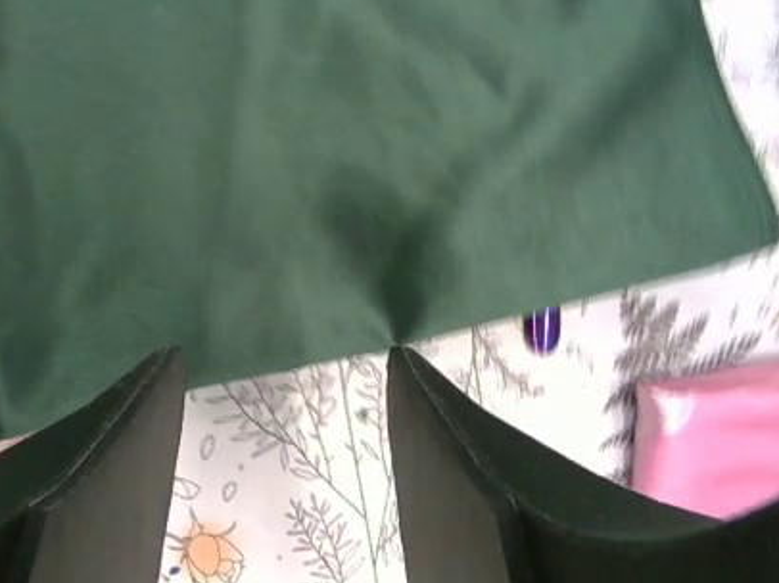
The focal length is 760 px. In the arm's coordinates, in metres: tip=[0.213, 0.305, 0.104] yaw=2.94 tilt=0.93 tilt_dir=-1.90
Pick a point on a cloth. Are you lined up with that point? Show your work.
Cloth: pixel (296, 83)
Where the gripper would land if it went straight down: (241, 343)
Gap right in the image ≈ 0.017 m
Gap up in the image ≈ 0.081 m
Image right, in the arm's axes = (cos(yaw), sin(yaw)) = (cos(2.94), sin(2.94)) = (-0.980, 0.200)
Image up, in the arm's axes = (-sin(yaw), cos(yaw)) = (-0.200, -0.980)
Move = gap right · image right + gap up · image up = 0.017 · (-0.980, 0.200) + 0.081 · (-0.200, -0.980) = (-0.033, -0.076) m
Target = tip + move = (0.213, 0.305) + (-0.033, -0.076) = (0.180, 0.229) m
Length of the move = √((-0.033)² + (-0.076)²) = 0.083 m
Lined up (within 0.02 m)? 0.083 ≥ 0.02, so no
